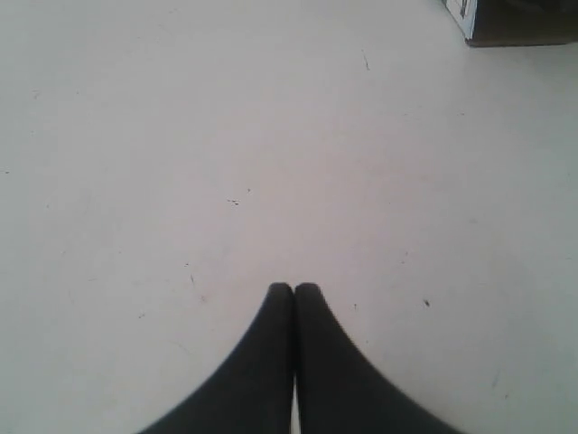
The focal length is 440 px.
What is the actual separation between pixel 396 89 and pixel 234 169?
0.177 m

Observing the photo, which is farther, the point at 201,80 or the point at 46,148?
the point at 201,80

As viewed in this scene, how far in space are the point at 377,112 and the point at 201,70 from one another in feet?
0.612

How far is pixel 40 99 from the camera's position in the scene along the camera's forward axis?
41.8cm

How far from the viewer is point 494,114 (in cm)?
37.4

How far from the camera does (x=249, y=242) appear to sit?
278 mm

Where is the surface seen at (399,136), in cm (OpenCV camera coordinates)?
(8.9, -4.8, 35.5)

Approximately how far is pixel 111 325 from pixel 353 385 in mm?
205

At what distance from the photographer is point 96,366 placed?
22.7 centimetres

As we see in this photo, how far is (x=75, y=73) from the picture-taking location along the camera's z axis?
1.489 ft

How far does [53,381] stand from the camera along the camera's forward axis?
223 millimetres

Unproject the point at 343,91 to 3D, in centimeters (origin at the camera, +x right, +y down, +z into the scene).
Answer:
(5.2, -9.7, 40.9)

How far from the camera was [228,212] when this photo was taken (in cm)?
29.7

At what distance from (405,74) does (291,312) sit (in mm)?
377

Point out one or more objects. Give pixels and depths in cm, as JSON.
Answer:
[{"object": "box", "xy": [520, 25], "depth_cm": 44.2}]

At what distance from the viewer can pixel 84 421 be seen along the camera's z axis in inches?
8.24

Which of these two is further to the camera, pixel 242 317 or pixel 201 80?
pixel 201 80
